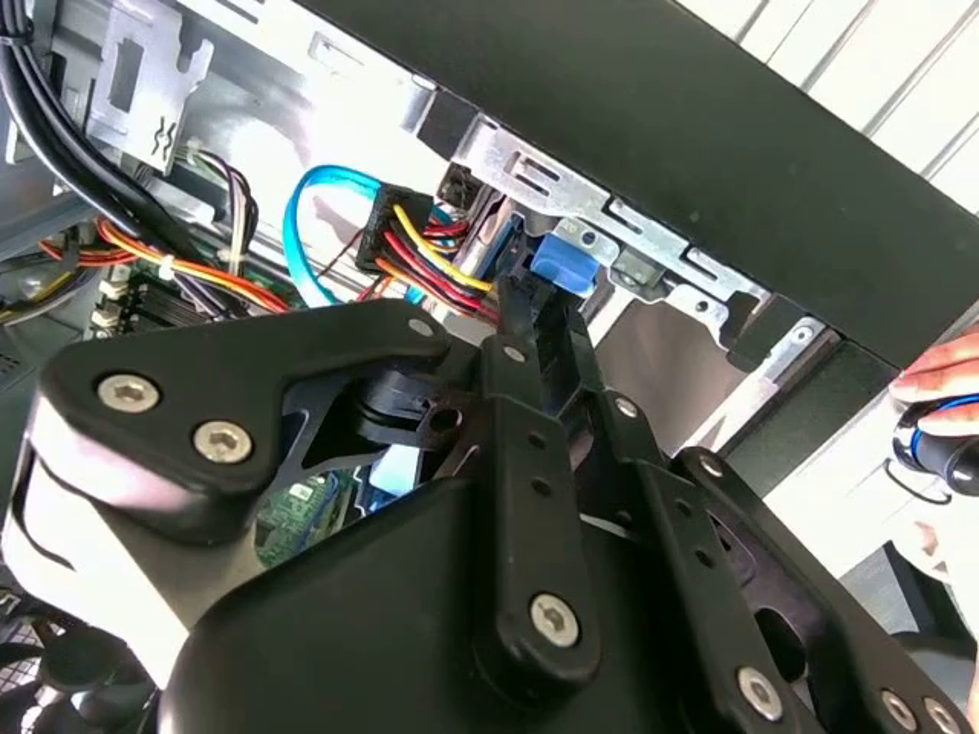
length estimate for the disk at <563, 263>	1.7 cm
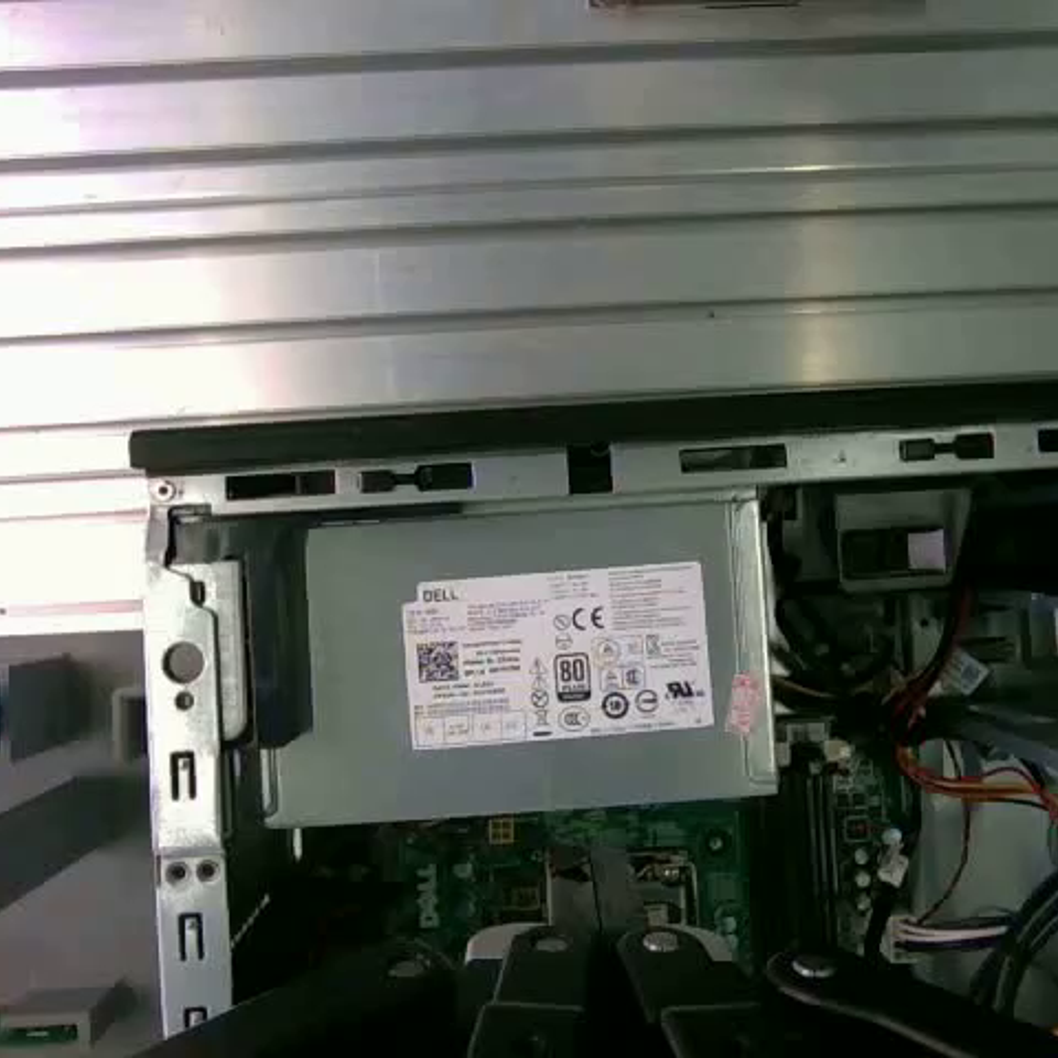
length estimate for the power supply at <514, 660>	11.6 cm
